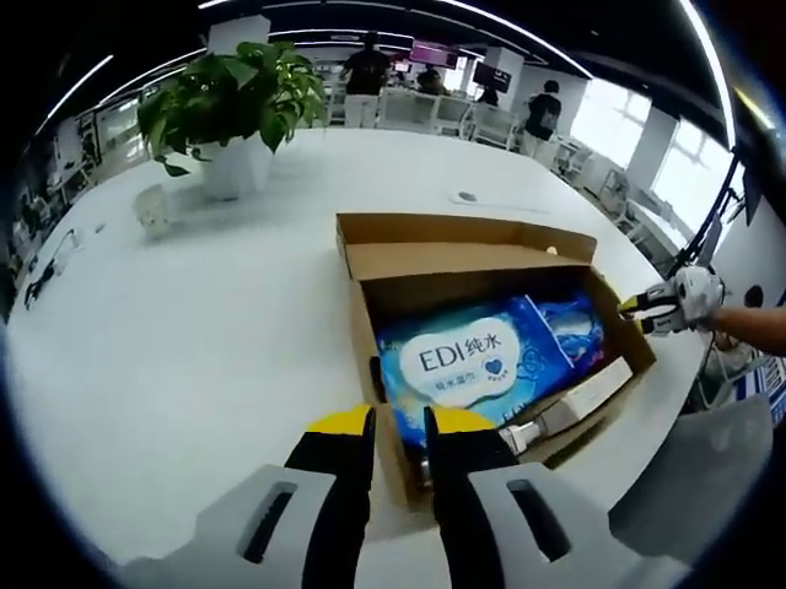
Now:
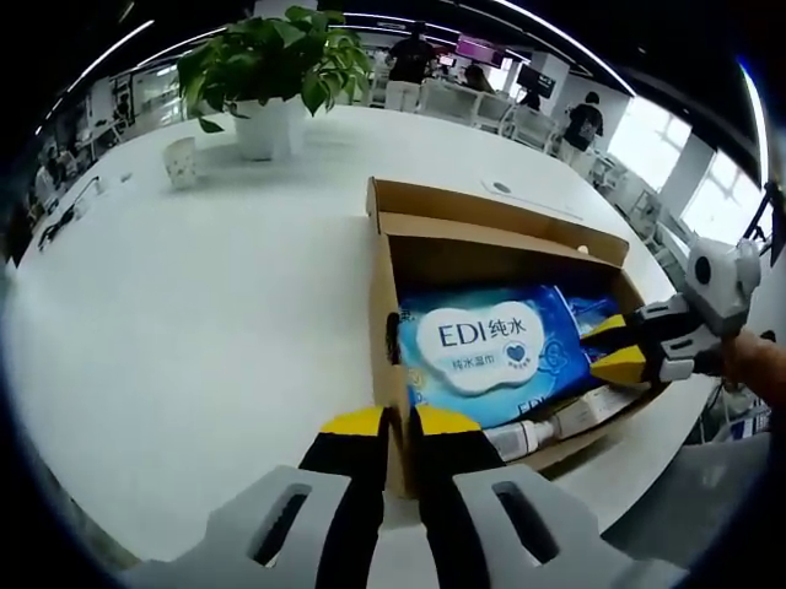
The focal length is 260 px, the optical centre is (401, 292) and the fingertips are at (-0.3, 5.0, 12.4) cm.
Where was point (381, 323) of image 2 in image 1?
[365, 364]
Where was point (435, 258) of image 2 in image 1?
[407, 290]
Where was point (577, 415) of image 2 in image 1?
[561, 413]
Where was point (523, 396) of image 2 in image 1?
[506, 405]
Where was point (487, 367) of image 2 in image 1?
[468, 384]
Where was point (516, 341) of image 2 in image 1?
[493, 356]
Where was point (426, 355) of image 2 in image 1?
[411, 381]
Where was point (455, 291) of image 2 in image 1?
[430, 317]
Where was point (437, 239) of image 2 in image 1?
[406, 277]
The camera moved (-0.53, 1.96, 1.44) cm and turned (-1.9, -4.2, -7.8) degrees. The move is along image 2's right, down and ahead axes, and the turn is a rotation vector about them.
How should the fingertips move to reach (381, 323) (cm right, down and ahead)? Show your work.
Match in image 1: (365, 364)
Lens distortion: too large to triangulate
Depth by eye ≈ 14.5 cm
Right of the camera = (x − centre x) × depth ÷ focal length = (381 − 401) × 14.5 ÷ 260 = -1.1 cm
Down from the camera = (y − centre y) × depth ÷ focal length = (323 − 292) × 14.5 ÷ 260 = 1.7 cm
From the fingertips = (right, down, depth) − fingertips = (-1.1, 1.7, 14.5) − (-0.3, 5.0, 12.4) = (-0.8, -3.3, 2.1) cm
Between the fingers? no
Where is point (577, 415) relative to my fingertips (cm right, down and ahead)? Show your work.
Match in image 1: (561, 413)
Lens distortion: too large to triangulate
Depth by eye ≈ 14.8 cm
Right of the camera ≈ 13.4 cm
Down from the camera ≈ 9.4 cm
From the fingertips = (right, down, depth) − fingertips = (13.4, 9.4, 14.8) − (-0.3, 5.0, 12.4) = (13.7, 4.4, 2.4) cm
Between the fingers? no
